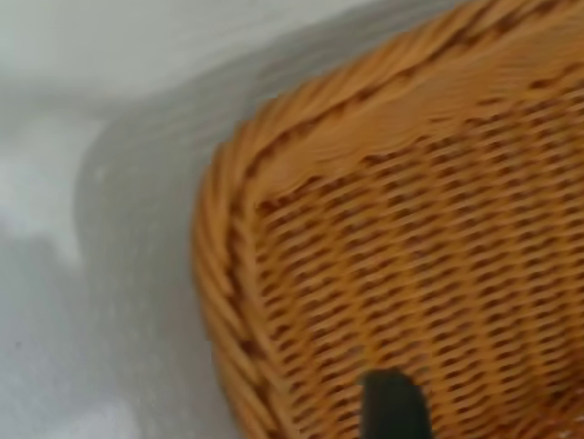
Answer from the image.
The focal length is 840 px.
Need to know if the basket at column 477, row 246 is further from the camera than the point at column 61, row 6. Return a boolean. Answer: true
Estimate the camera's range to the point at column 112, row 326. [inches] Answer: 11.2 in
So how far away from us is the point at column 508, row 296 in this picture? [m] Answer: 0.338 m
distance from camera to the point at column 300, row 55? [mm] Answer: 309 mm
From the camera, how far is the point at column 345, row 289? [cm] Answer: 30.7 cm
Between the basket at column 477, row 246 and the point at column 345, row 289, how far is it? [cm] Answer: 5.9 cm
